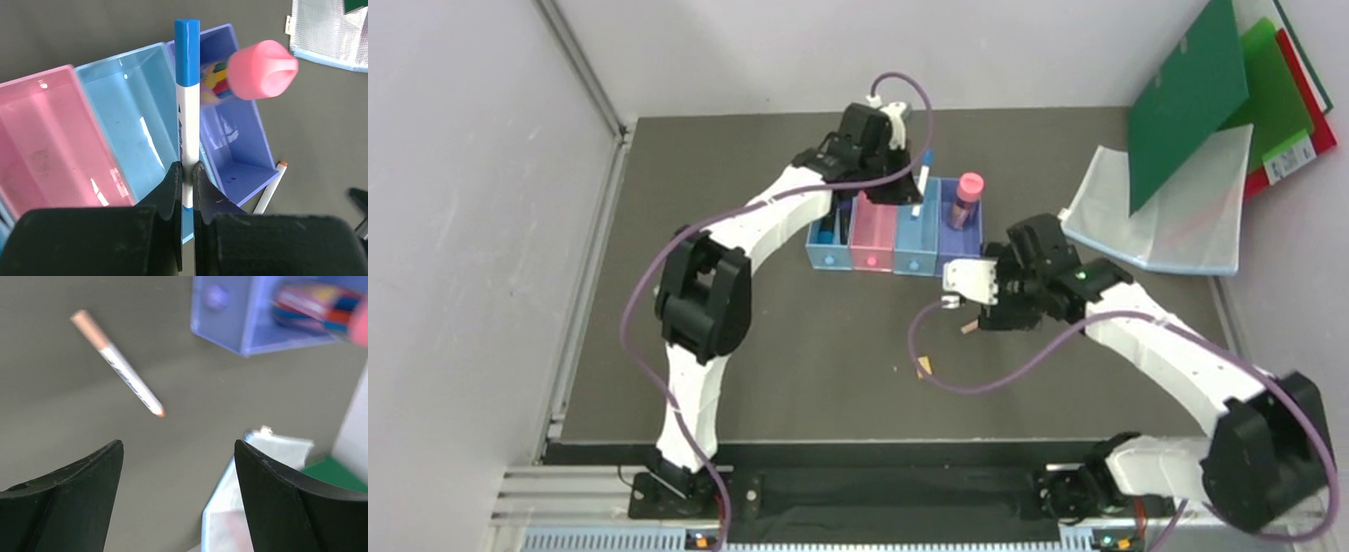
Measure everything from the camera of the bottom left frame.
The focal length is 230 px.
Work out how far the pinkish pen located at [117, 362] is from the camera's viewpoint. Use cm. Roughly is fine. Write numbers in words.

Twenty centimetres.

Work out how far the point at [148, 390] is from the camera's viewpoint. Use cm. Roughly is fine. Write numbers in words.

Twenty-three centimetres.

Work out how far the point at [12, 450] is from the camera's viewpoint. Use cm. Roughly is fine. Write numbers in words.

Nineteen centimetres.

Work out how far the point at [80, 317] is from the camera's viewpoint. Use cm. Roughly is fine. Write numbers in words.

Seventeen centimetres.

